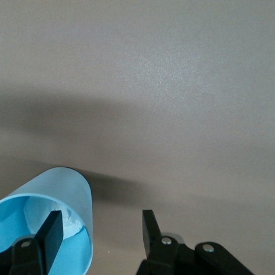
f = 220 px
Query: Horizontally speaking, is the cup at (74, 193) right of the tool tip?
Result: No
